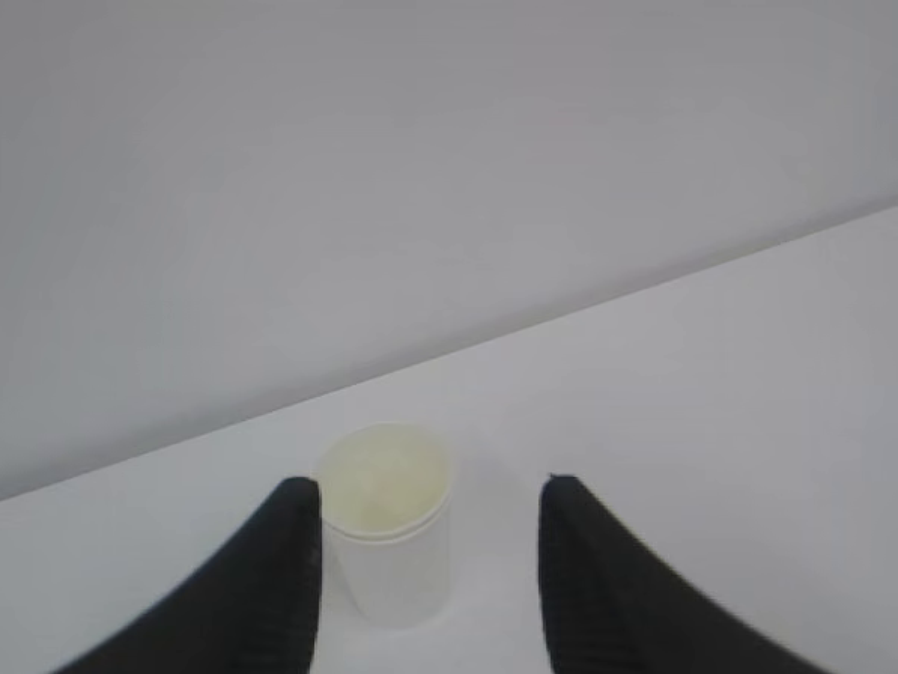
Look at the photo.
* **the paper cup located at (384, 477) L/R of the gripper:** left
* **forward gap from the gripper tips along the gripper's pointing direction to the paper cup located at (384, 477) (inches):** 9
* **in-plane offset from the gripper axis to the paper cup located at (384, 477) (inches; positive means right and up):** (-1, -5)
